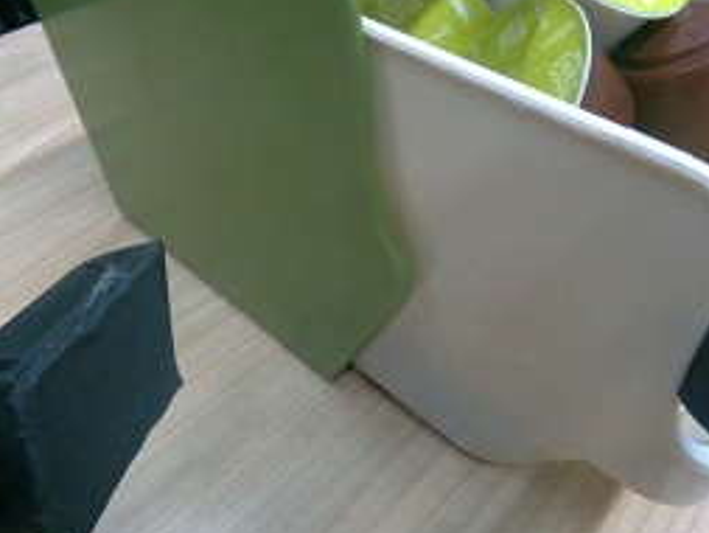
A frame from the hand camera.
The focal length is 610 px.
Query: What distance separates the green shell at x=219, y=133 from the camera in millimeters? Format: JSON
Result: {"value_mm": 145}
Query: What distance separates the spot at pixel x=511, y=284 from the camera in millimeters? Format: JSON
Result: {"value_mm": 98}
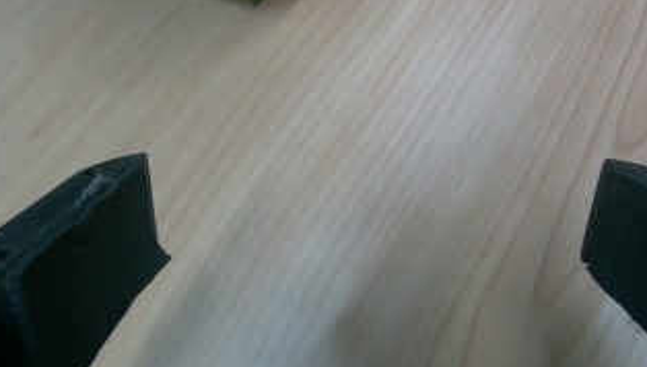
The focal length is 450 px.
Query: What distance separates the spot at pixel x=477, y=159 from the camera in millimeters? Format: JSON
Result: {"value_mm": 136}
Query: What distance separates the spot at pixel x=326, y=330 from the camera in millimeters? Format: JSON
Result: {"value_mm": 130}
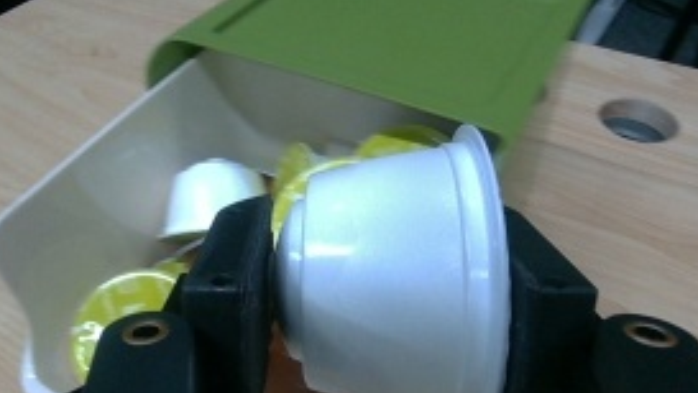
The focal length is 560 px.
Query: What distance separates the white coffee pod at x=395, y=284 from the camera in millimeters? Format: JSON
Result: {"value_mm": 79}
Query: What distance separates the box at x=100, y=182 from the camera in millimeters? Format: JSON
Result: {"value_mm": 204}
